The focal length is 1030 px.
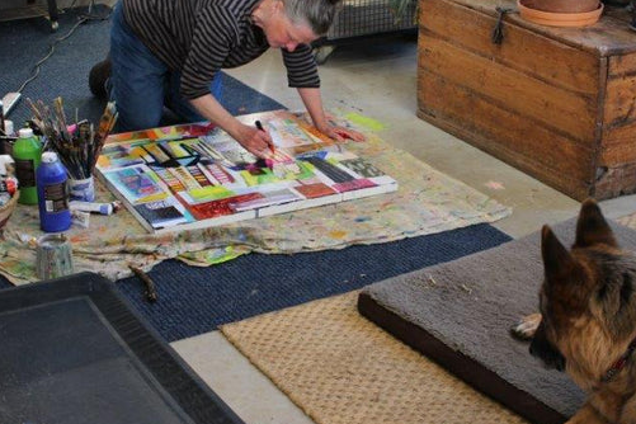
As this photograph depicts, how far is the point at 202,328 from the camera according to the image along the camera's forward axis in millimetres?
2504

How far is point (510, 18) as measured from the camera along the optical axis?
3.34m

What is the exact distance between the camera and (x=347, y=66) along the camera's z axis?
14.7 ft

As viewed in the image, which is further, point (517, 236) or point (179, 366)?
point (517, 236)

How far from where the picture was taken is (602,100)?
3050mm

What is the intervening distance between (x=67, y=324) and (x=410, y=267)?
1551mm

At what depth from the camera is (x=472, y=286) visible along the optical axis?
2.56 metres

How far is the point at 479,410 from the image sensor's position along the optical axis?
7.27 ft

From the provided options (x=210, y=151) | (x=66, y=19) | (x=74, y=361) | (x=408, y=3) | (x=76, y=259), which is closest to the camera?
(x=74, y=361)

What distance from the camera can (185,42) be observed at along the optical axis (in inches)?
127

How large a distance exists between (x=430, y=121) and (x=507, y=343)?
64.0 inches

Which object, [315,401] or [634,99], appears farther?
[634,99]

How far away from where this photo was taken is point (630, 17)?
331 centimetres

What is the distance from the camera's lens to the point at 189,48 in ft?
10.2

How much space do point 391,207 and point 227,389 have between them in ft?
3.31

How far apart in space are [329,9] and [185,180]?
2.25 ft

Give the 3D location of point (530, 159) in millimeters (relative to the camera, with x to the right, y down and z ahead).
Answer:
(703, -175, 3388)

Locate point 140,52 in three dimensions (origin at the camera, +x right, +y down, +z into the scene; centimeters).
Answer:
(-59, -53, 340)

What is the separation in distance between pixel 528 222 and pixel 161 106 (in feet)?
4.31

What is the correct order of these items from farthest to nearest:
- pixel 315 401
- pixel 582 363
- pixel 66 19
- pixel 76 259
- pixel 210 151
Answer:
pixel 66 19 → pixel 210 151 → pixel 76 259 → pixel 315 401 → pixel 582 363

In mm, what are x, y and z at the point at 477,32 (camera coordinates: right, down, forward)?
(546, -613, 3480)

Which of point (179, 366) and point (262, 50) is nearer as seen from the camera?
point (179, 366)

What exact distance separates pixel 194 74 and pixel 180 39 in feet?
0.94
